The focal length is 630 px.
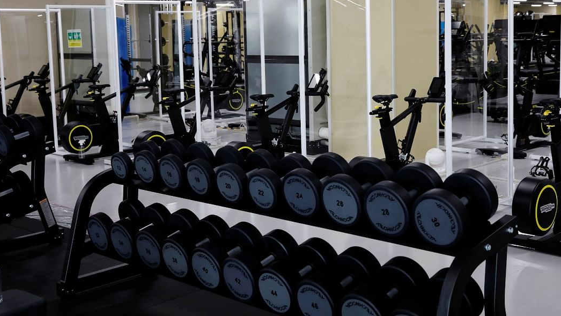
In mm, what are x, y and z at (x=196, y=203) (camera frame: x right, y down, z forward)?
(-715, 384, 5366)

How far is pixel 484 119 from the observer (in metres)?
5.35

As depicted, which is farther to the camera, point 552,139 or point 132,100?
point 132,100

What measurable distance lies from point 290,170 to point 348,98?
3486 mm

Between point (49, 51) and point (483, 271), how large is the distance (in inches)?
231

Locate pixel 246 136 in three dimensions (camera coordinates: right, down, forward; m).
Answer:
(-0.44, -0.28, 8.06)

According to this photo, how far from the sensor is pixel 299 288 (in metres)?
2.49

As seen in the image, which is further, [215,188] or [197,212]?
[197,212]

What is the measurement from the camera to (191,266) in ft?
9.73

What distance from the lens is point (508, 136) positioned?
15.5 ft

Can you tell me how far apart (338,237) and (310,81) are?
8.19 ft

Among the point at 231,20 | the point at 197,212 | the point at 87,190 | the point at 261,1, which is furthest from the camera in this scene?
the point at 231,20

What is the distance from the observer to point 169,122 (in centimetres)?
893

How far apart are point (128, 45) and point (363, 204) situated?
5571 mm

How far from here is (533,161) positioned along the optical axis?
655cm

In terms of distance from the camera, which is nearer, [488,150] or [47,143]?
[47,143]

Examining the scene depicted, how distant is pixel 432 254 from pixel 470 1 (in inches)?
92.2

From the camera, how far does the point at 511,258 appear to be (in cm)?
381

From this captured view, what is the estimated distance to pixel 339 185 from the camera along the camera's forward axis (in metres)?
2.34

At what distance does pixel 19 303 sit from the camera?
96.7 inches

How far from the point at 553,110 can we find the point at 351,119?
2.31 m

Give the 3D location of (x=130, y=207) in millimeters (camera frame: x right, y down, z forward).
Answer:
(-827, 271, 3466)

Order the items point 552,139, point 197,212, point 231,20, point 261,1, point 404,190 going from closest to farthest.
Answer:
point 404,190 < point 552,139 < point 197,212 < point 261,1 < point 231,20
